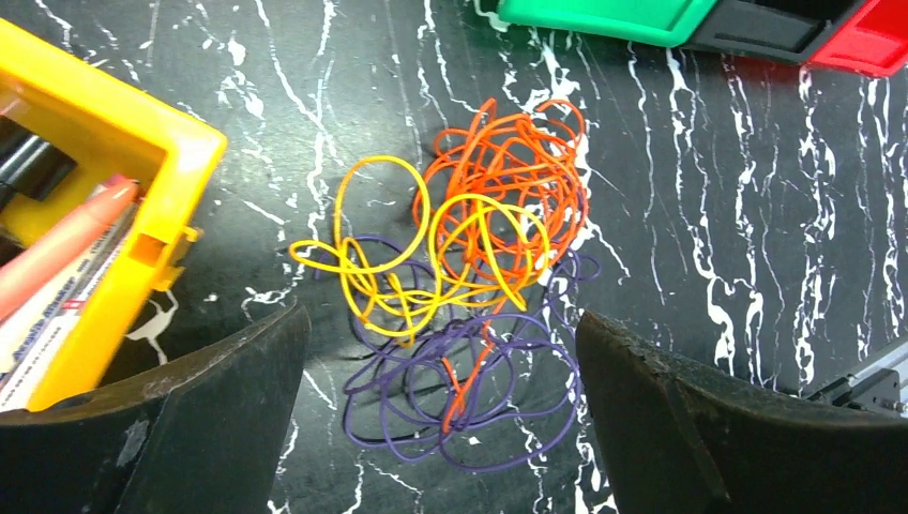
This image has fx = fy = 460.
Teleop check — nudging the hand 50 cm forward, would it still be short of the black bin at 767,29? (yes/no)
No.
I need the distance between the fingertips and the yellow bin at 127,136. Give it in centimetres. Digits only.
10.0
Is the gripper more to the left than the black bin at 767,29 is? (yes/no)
Yes.
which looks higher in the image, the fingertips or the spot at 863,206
The spot at 863,206.
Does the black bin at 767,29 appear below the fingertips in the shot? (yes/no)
No.
